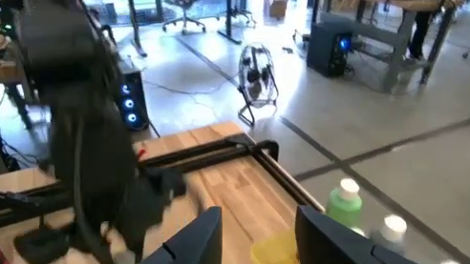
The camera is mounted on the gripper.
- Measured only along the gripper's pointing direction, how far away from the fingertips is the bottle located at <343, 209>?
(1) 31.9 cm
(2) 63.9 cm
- 1
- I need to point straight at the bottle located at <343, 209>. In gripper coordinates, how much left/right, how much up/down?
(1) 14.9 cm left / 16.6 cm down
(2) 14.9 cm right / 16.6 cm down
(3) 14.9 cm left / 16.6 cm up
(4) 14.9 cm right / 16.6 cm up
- 2
